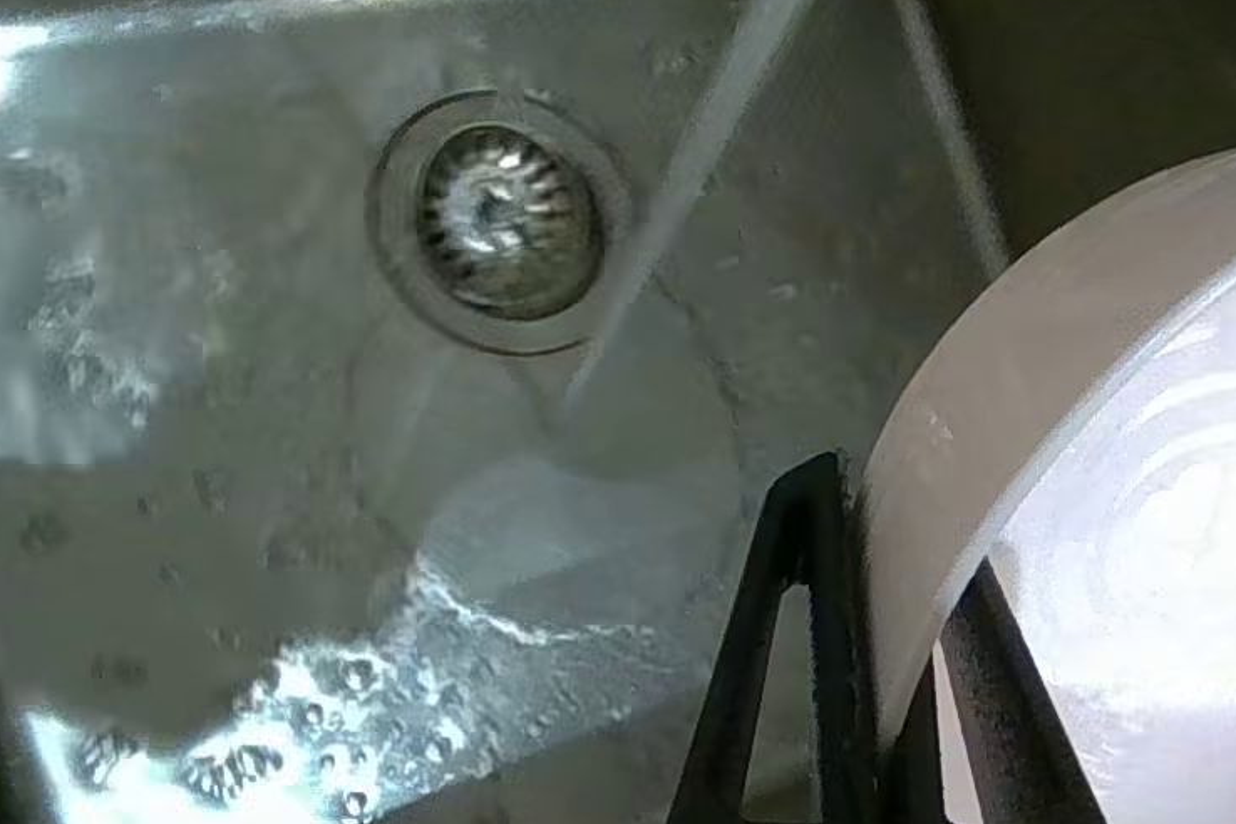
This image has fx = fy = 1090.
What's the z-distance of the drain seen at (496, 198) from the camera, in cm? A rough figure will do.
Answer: 47 cm
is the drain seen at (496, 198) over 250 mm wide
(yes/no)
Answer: no
